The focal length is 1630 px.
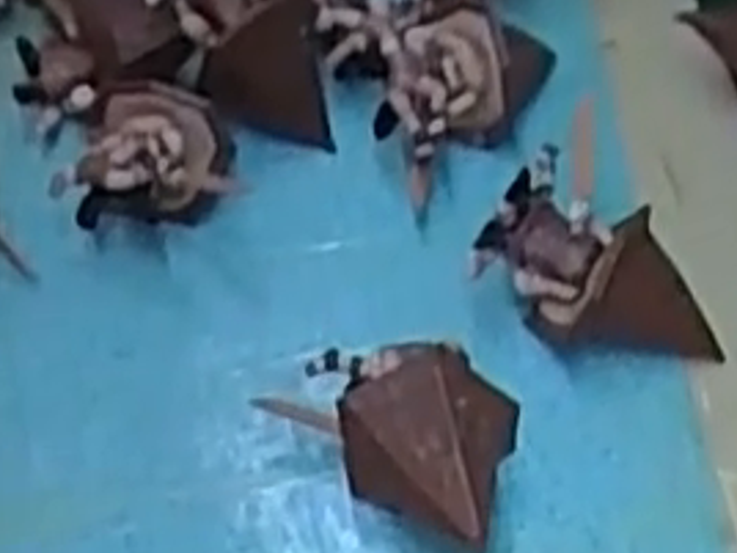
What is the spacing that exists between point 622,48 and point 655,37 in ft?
0.065

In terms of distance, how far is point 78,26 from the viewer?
762 millimetres

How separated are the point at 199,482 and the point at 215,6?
0.216 metres

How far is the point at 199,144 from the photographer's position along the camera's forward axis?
2.309 ft

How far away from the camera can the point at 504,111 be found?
0.741 meters

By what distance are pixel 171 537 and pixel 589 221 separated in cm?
20.9

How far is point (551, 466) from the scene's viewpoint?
631mm

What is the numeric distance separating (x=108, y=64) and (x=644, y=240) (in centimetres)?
25.8

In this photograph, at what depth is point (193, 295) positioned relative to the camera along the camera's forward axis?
70.8 cm

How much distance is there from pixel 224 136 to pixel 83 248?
0.275 feet

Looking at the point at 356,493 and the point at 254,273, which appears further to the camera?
the point at 254,273

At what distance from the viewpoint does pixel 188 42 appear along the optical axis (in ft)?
2.421

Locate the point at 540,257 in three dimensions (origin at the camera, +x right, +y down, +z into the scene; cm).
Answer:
(7.0, -0.8, 66.4)

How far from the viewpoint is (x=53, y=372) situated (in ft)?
2.285

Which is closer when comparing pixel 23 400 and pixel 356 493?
pixel 356 493

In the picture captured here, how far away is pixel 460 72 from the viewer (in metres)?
0.727

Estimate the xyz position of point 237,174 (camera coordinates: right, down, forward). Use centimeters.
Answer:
(-5.8, -4.5, 71.8)

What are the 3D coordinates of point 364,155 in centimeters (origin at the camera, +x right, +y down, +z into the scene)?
(-0.2, -5.5, 73.9)

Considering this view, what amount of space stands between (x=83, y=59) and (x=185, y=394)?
0.179m

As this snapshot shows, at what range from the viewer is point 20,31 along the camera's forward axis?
2.621 ft

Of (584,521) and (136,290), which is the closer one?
(584,521)
